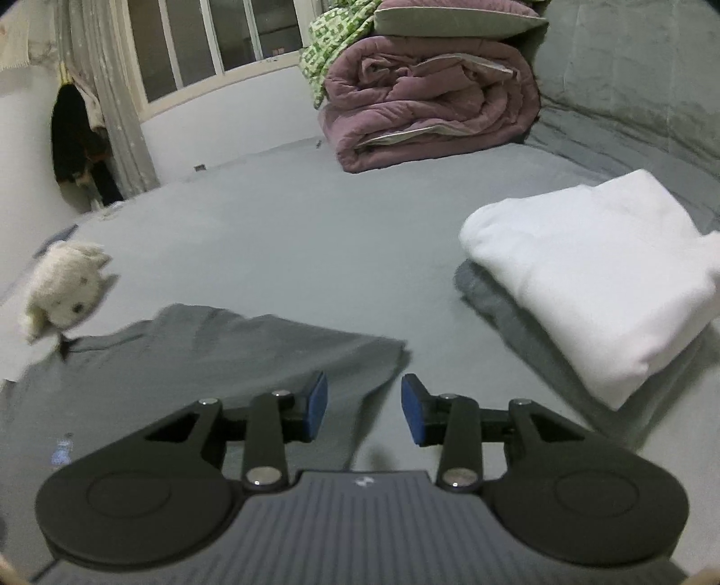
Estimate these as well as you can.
Between the point at column 169, row 158 and the point at column 533, row 419, which is at greater depth?
1. the point at column 533, row 419
2. the point at column 169, row 158
2
Distance of the folded white garment near column 599, row 275 from the lens?
1. 28.7 centimeters
2. 16.0 centimeters
2
How far back is the point at column 452, row 34 relative to the point at column 298, row 433, as seen by the camera?
1. 185.7 centimeters
2. 45.7 centimeters
3. 116.4 centimeters
4. 72.9 centimeters
2
Along the viewing direction, how far away is the point at column 168, row 242?
1. 123.4 centimeters
2. 57.1 centimeters
2
Give me the direct distance from the point at column 169, row 158 to the folded white garment near column 599, row 275.
1. 501.7 centimeters
2. 263.8 centimeters
2
What's the camera depth reading for the point at column 554, row 67?
1. 105.8 centimeters
2. 24.9 centimeters
3. 12.1 centimeters
4. 51.3 centimeters
4
Distance of the point at column 524, row 173 from the lens?
1. 50.0 centimeters
2. 35.3 centimeters
1
